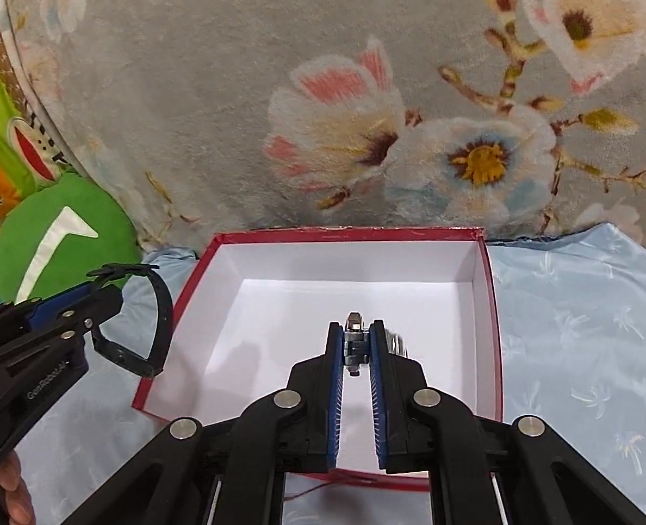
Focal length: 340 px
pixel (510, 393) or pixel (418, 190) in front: pixel (510, 393)
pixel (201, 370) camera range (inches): 15.2
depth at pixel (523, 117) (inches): 11.1
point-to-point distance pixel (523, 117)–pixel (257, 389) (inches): 16.3
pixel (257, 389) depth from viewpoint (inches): 14.2
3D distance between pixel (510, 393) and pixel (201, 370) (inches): 14.0
